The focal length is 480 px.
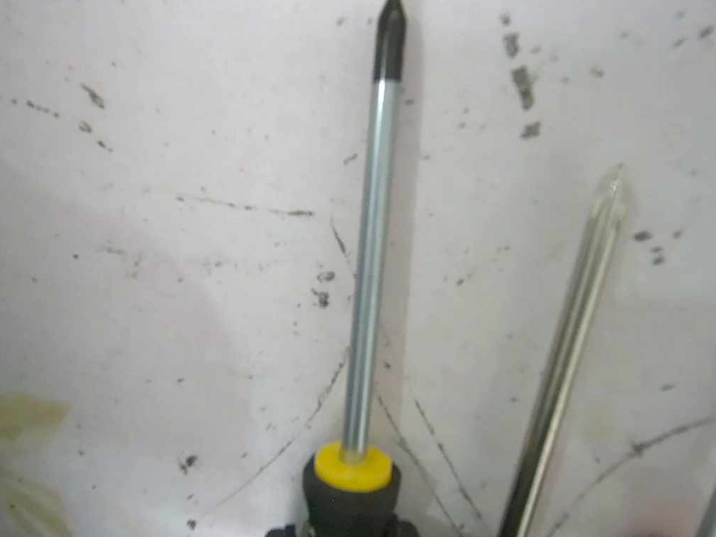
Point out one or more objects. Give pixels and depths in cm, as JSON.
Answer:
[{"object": "black-and-yellow screwdriver", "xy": [371, 234], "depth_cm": 8.6}]

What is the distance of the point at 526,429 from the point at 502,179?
4.4cm

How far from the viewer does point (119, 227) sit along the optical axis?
95mm

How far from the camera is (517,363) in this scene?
0.297ft

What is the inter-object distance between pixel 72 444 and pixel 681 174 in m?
0.132

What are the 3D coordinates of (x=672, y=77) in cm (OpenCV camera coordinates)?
(5.1, -2.9, 8.2)

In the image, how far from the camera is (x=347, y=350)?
94 mm

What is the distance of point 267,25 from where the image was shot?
8.7 cm

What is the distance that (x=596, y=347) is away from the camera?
88mm

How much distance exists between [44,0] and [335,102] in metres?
0.061

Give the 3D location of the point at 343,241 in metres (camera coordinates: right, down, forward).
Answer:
(-0.003, -0.005, 0.091)

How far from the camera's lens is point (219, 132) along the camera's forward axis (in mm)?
91

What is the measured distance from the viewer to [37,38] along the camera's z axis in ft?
0.303

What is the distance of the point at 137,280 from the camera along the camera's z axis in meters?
0.096

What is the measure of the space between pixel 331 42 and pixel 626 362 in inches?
2.98
